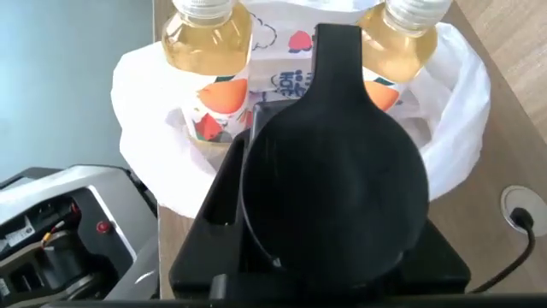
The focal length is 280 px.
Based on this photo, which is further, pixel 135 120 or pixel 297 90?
pixel 297 90

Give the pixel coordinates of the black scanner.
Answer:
(332,197)

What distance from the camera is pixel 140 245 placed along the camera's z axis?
2.377ft

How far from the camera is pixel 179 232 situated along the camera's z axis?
0.261 metres

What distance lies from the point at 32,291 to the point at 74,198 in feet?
0.775

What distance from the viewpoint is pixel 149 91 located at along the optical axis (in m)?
0.235

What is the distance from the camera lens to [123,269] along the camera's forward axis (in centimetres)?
71.2

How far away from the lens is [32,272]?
710 millimetres

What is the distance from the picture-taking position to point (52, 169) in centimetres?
84.0

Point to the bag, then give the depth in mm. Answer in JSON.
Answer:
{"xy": [146, 102], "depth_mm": 232}

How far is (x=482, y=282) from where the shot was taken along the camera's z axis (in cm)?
26.4

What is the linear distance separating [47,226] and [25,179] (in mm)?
205

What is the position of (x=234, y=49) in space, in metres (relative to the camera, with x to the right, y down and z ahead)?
(-0.026, -0.073, 0.194)

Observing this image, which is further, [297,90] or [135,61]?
[297,90]

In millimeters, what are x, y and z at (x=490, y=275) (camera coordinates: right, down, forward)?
(212, 118, 266)

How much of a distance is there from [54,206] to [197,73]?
82.2 cm

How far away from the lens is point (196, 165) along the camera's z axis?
0.219m

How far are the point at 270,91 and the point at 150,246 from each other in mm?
582

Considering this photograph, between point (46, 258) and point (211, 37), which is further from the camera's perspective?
point (46, 258)
